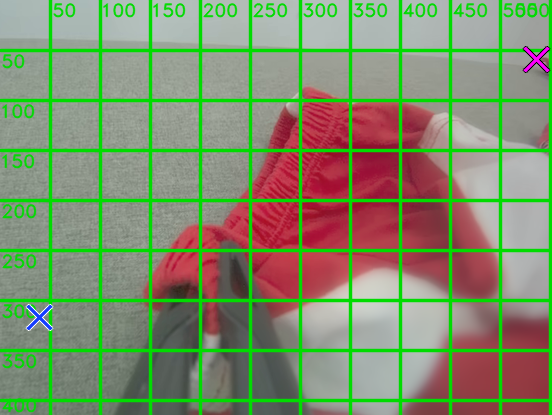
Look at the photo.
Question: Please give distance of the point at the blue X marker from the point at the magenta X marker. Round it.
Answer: 94 cm or so.

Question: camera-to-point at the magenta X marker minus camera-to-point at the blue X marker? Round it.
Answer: Just about 66 cm.

